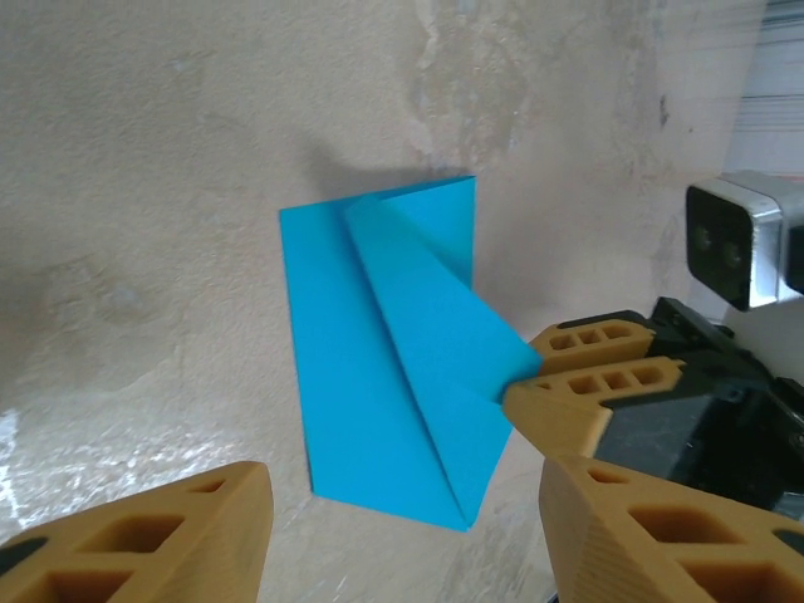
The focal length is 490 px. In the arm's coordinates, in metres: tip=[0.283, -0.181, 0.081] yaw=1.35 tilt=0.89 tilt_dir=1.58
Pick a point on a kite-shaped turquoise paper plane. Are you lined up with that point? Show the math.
Kite-shaped turquoise paper plane: at (406, 361)
Where the gripper would land, going straight down: (214, 379)
Offset right in the picture ~ 0.064 m
Offset up in the picture ~ -0.010 m (measured in the arm's xy plane; from this camera angle, the point appears above the landing spot)
Picture right, in the arm's axes = (cos(yaw), sin(yaw)) = (cos(1.35), sin(1.35)) = (0.219, 0.976)
Picture up, in the arm's axes = (-sin(yaw), cos(yaw)) = (-0.976, 0.219)
Move = offset right * picture right + offset up * picture up = 0.064 * (0.219, 0.976) + (-0.010) * (-0.976, 0.219) = (0.024, 0.060) m
New position = tip + move = (0.283, -0.181) + (0.024, 0.060) = (0.307, -0.121) m
Length of the move = sqrt(0.024**2 + 0.060**2) = 0.065 m
Lined up (within 0.02 m)? 0.065 >= 0.02, so no
